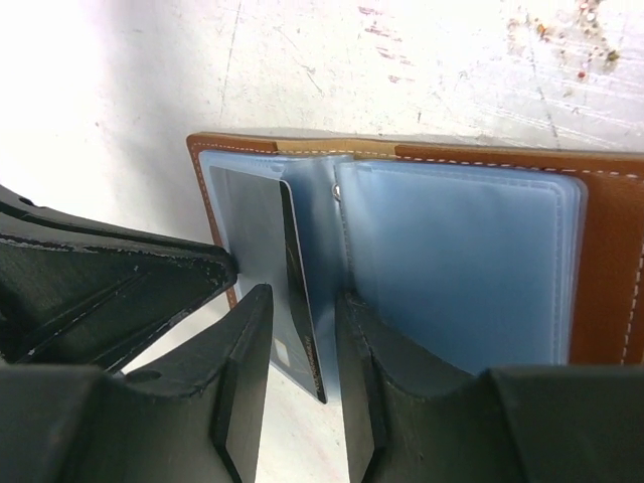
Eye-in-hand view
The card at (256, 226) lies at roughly 15.8 cm from the camera.
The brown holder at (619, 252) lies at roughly 9.0 cm from the camera.
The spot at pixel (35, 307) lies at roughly 14.9 cm from the camera.
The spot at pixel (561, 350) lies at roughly 10.0 cm from the camera.
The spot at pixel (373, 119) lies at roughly 11.9 cm from the camera.
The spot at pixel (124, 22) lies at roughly 18.3 cm from the camera.
